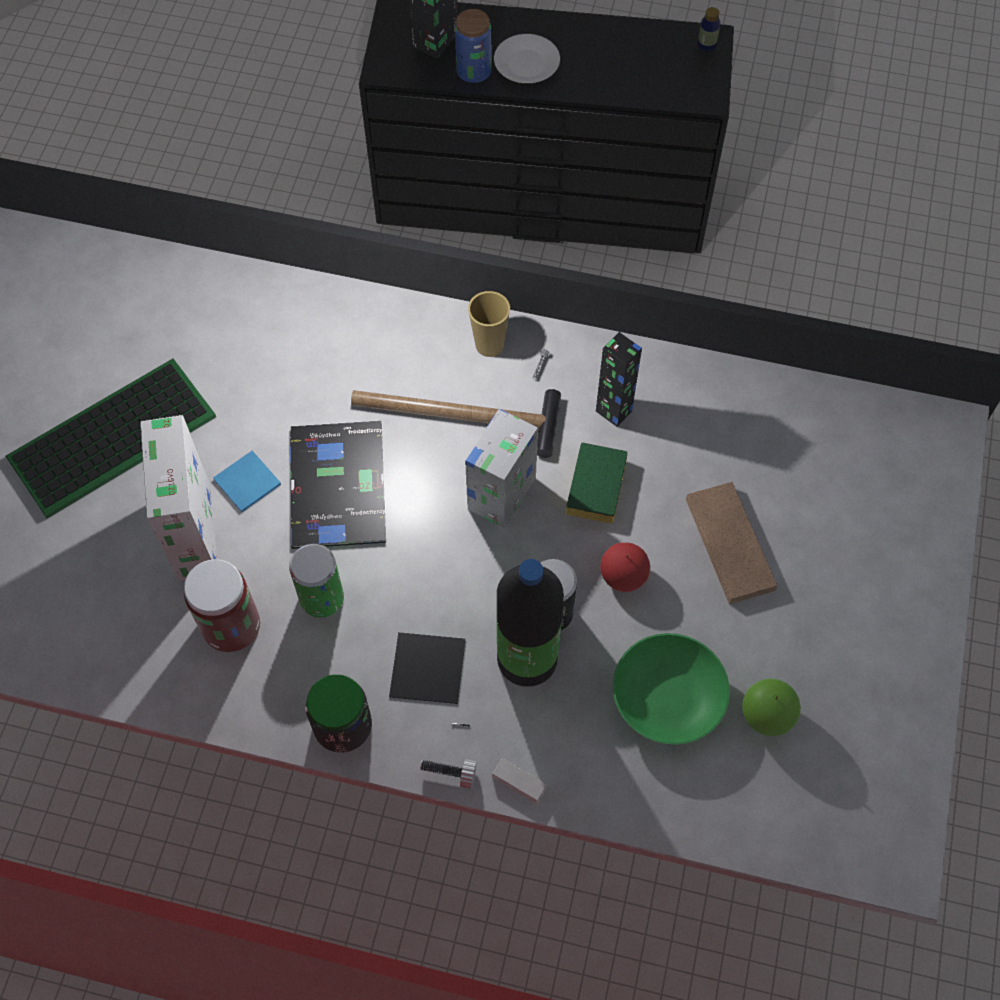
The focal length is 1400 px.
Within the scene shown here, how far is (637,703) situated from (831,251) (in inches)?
72.57

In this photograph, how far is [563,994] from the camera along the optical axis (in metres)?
2.679

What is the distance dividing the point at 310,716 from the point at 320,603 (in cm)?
18.9

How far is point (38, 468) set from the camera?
215.8 cm

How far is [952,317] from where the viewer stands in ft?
11.105

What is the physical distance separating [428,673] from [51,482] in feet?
2.158

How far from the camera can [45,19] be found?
383.7cm

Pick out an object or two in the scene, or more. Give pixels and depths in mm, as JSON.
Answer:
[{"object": "bolt", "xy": [453, 771], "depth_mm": 1933}]

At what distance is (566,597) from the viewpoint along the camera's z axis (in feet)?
6.387

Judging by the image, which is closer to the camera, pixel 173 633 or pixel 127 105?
pixel 173 633

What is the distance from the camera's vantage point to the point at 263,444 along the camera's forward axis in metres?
2.196

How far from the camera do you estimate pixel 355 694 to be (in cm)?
189.9

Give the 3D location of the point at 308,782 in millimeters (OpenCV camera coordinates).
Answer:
(-391, 577, 2868)

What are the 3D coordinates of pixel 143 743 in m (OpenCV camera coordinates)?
(-0.738, 0.504, 2.906)

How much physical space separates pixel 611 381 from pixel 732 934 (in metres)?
1.228

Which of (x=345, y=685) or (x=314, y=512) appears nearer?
(x=345, y=685)

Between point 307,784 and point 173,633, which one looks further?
point 307,784

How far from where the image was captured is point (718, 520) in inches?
83.12
